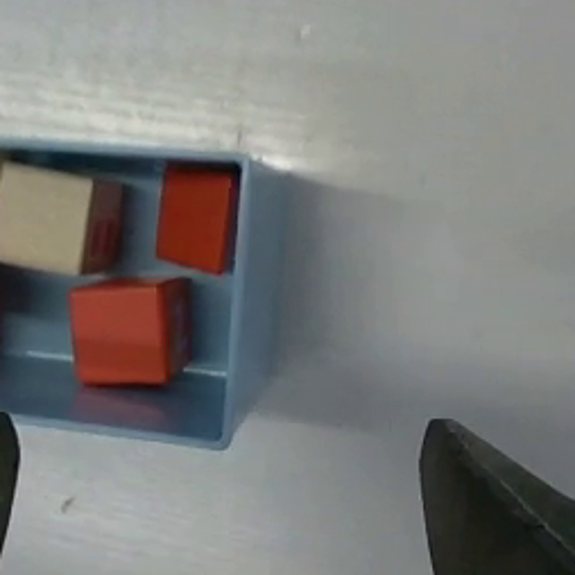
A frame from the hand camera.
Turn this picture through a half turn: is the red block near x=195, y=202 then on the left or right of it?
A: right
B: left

A

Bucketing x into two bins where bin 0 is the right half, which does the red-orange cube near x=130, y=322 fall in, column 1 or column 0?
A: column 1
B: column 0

A

